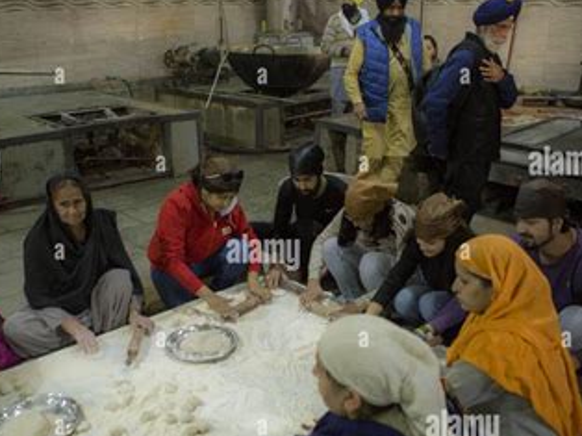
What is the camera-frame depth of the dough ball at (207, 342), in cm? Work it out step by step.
Opposite edges: (181, 344), (232, 344)
Physical span across the line of sight ~ 22.6 cm
Apparent span = 232 - 181 = 51 px
Focal length ~ 590 px
Distance from the camera = focal length * physical span / apparent span = 590 * 22.6 / 51 = 261.5 cm
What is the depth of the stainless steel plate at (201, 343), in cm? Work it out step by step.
Opposite edges: (164, 343), (238, 343)
Physical span across the line of sight ~ 32.7 cm
Apparent span = 238 - 164 = 74 px
Distance from the camera = focal length * physical span / apparent span = 590 * 32.7 / 74 = 260.7 cm
